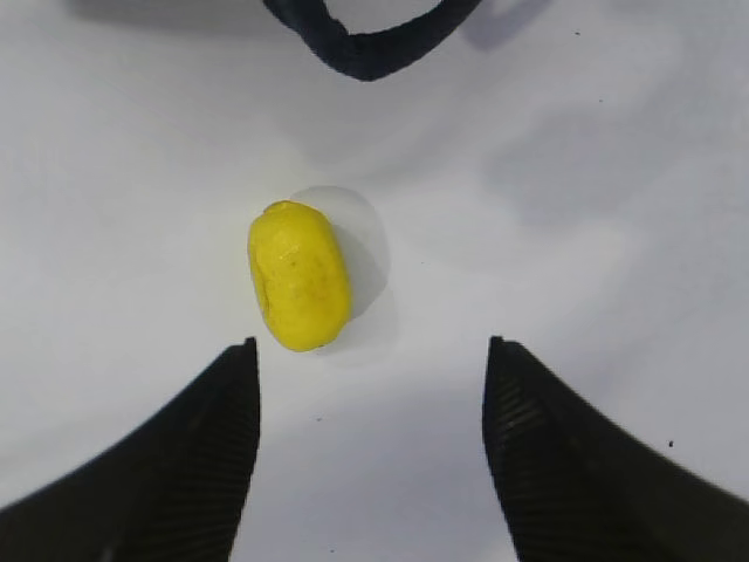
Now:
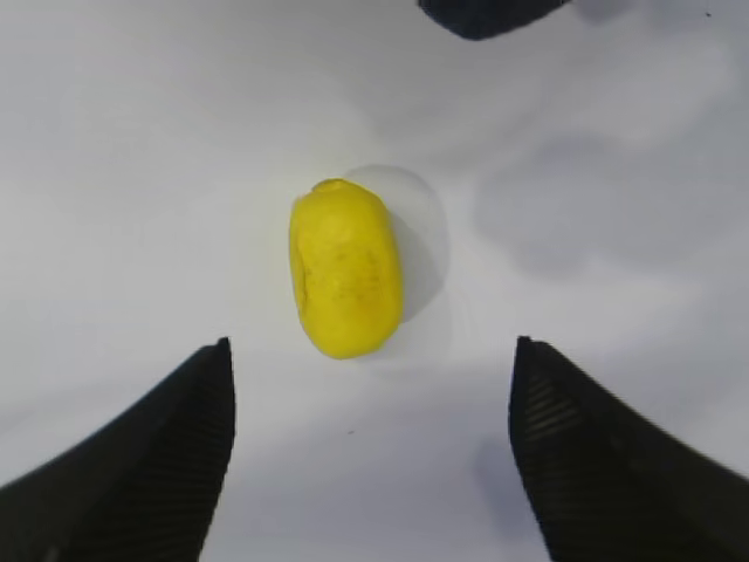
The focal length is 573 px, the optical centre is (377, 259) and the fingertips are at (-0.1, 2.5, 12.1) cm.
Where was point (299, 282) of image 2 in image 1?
[260, 289]
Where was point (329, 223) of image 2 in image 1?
[280, 236]
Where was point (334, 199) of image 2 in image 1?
[283, 217]
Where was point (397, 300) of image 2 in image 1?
[345, 295]
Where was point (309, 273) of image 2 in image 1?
[268, 280]
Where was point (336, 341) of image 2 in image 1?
[296, 336]
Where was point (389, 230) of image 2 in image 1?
[332, 237]
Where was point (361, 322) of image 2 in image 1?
[315, 317]
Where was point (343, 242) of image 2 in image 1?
[294, 251]
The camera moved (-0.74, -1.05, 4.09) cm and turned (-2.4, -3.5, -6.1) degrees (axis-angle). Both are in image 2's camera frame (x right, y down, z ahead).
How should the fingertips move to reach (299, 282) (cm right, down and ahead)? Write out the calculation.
In image 1: (260, 289)
Lens distortion: small
Corrected for the turn = (260, 289) rotated by (2.4, 3.5, 6.1) degrees = (295, 254)
Parallax in y = 254 - 282 = -28 px
Pixels from centre = 254 - 259 = -5 px
Depth = (focal length * move down - pixels from centre * move ahead) / parallax = (573 * (-1.05) - (-5) * 4.09) / (-28) = (-601.65 - (-20.45)) / (-28) = -581.2 / (-28) = 20.8 cm
Right of the camera = (x - centre x) * depth / focal length = (299 - 377) * 20.8 / 573 = -2.8 cm
Down from the camera = (y - centre y) * depth / focal length = (282 - 259) * 20.8 / 573 = 0.8 cm
From the fingertips = (right, down, depth) - fingertips = (-2.8, 0.8, 20.8) - (-0.1, 2.5, 12.1) = (-2.7, -1.7, 8.7) cm
Is that point where the fingertips would close? no
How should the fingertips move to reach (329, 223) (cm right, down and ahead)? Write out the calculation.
In image 1: (280, 236)
Lens distortion: small
Corrected for the turn = (280, 236) rotated by (2.4, 3.5, 6.1) degrees = (320, 204)
Parallax in y = 204 - 223 = -19 px
Pixels from centre = 204 - 259 = -55 px
Depth = (focal length * move down - pixels from centre * move ahead) / parallax = (573 * (-1.05) - (-55) * 4.09) / (-19) = (-601.65 - (-224.95)) / (-19) = -376.7 / (-19) = 19.8 cm
Right of the camera = (x - centre x) * depth / focal length = (329 - 377) * 19.8 / 573 = -1.7 cm
Down from the camera = (y - centre y) * depth / focal length = (223 - 259) * 19.8 / 573 = -1.2 cm
From the fingertips = (right, down, depth) - fingertips = (-1.7, -1.2, 19.8) - (-0.1, 2.5, 12.1) = (-1.6, -3.7, 7.7) cm
Is that point where the fingertips would close? no
